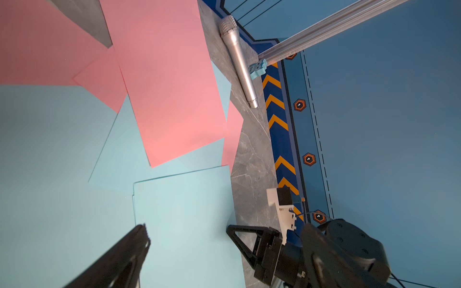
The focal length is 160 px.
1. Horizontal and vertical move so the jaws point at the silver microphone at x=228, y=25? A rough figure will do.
Right: 1 cm, up: 15 cm.
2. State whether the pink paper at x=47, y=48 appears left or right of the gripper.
Left.
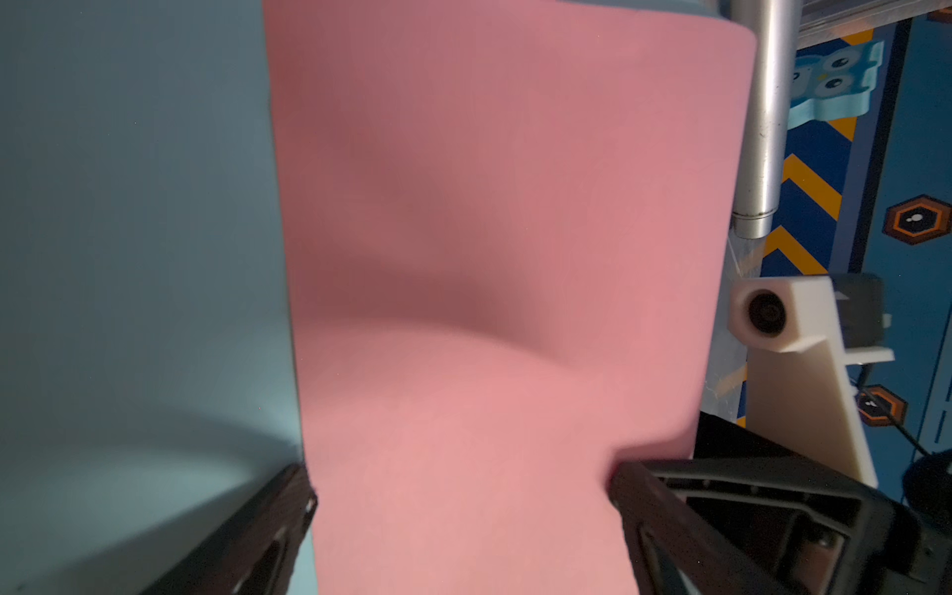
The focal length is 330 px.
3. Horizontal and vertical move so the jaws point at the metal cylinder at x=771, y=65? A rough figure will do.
Right: 20 cm, up: 11 cm.
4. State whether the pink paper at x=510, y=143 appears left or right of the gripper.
Right.
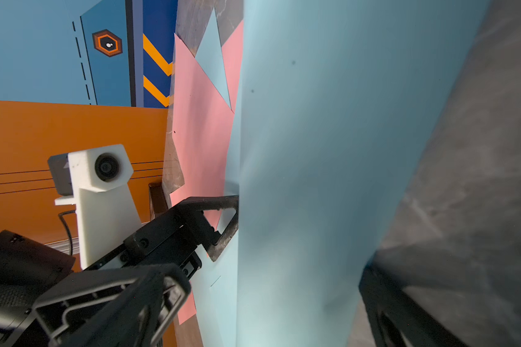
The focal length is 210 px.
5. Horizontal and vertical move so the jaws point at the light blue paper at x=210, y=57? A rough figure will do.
Left: 6 cm, up: 8 cm.
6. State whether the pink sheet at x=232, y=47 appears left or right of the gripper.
Left.
